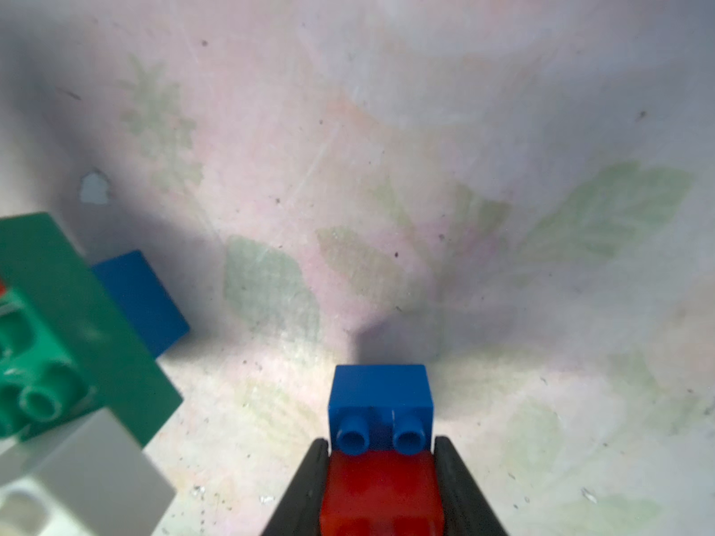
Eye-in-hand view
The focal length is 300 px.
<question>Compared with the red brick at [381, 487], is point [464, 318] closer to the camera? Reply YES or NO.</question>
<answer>NO.</answer>
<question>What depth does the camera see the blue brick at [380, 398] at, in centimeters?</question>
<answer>Roughly 9.0 centimeters.</answer>
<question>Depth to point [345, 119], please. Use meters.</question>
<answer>Roughly 0.094 meters.</answer>
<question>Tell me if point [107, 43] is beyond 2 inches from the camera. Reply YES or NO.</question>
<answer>YES.</answer>
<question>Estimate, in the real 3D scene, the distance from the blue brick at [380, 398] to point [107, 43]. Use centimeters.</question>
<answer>Roughly 12.7 centimeters.</answer>
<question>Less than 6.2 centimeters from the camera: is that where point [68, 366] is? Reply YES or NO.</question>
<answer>NO.</answer>
